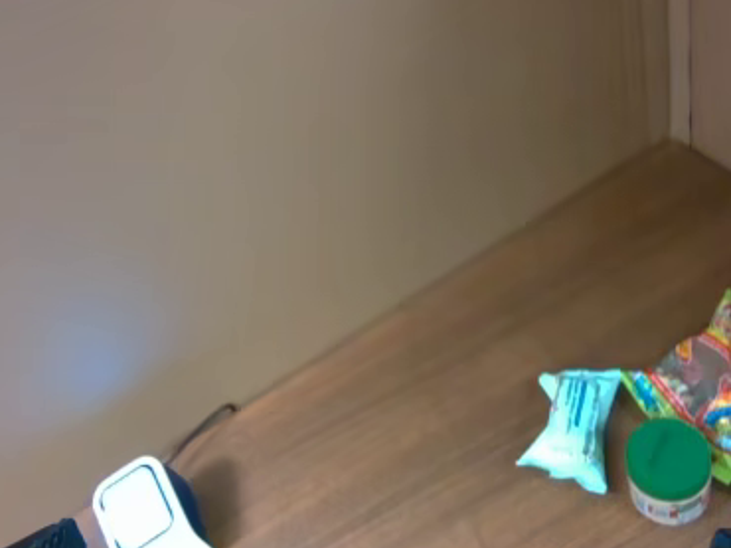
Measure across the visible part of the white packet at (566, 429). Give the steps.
Physical span ≈ 10.5 cm
Endpoints: (562, 477), (573, 371)
Span in pixels = √((573 − 562)² + (477 − 371)²) = 107 px
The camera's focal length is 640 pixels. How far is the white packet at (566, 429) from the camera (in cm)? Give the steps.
Depth = focal length × physical span ÷ span in pixels = 640 × 10.5 ÷ 107 = 62.8 cm
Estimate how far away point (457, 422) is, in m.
0.710
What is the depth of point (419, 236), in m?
0.779
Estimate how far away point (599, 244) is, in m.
0.785
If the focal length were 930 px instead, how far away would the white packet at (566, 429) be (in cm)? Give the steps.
Depth = focal length × physical span ÷ span in pixels = 930 × 10.5 ÷ 107 = 91.3 cm
